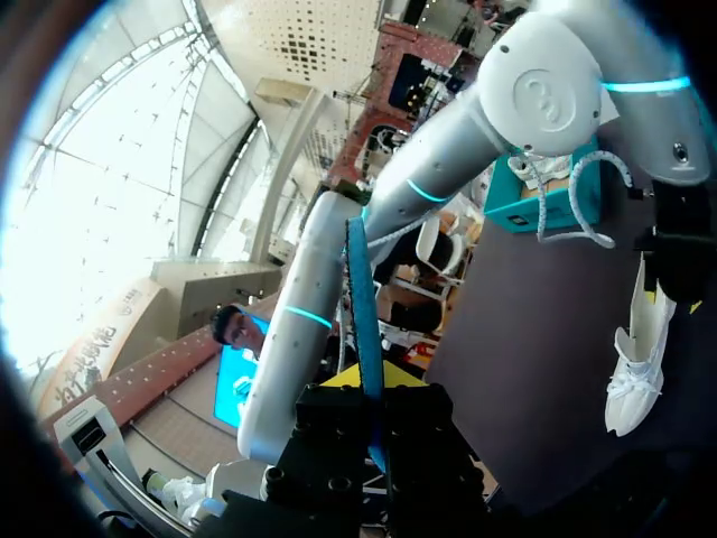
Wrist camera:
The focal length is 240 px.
Looking through the camera, the spot at pixel (x=494, y=435) is about 0.44 meters away.
The real-world distance between the spot at pixel (x=178, y=284) and the spot at pixel (x=437, y=336) is approximately 6.03 meters.
With the spot at pixel (x=447, y=218) set to zero depth, the spot at pixel (x=431, y=92) sits at 2.14 meters.
Measured in 3D, the distance from the spot at pixel (x=491, y=418) to the spot at pixel (x=431, y=92) is 6.95 meters.
The distance between the lens and the spot at pixel (x=437, y=336) is 2.32 meters.
Of the spot at pixel (x=491, y=418) and the spot at pixel (x=178, y=284), the lower depth value goes to the spot at pixel (x=491, y=418).
The z-distance from the camera to the spot at pixel (x=499, y=188) is 0.69 meters.
